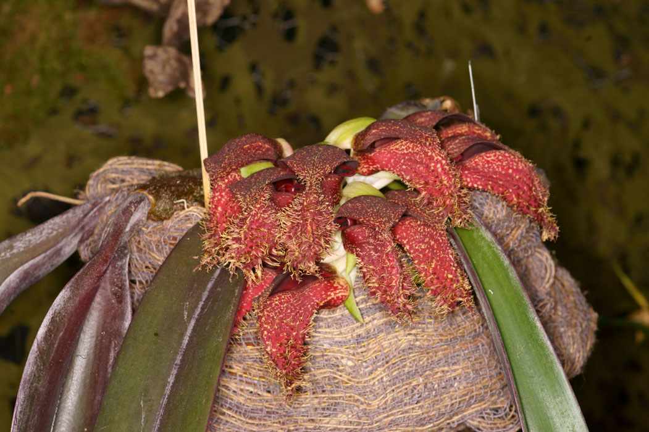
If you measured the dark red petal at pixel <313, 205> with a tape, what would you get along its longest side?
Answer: about 39 mm
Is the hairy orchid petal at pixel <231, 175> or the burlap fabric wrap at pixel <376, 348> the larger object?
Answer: the burlap fabric wrap
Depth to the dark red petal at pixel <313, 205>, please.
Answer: about 235 mm
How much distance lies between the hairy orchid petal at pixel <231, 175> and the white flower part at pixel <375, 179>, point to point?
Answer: about 50 mm
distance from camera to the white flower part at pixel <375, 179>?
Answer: about 273 mm
